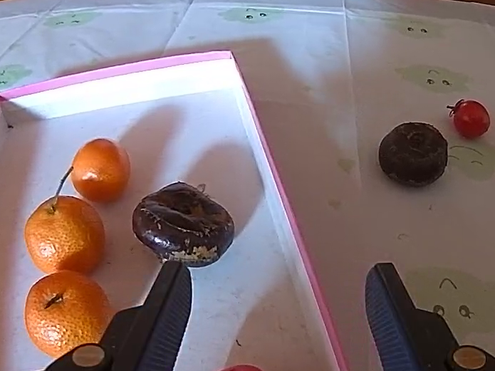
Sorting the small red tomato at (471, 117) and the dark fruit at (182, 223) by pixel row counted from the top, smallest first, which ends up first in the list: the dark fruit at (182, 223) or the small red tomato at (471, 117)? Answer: the small red tomato
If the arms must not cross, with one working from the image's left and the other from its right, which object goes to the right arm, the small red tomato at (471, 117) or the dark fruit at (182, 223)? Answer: the small red tomato
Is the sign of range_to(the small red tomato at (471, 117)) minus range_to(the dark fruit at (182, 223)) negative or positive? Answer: positive
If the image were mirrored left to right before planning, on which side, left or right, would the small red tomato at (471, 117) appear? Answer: left
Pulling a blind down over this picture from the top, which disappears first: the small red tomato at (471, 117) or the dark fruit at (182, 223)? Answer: the small red tomato
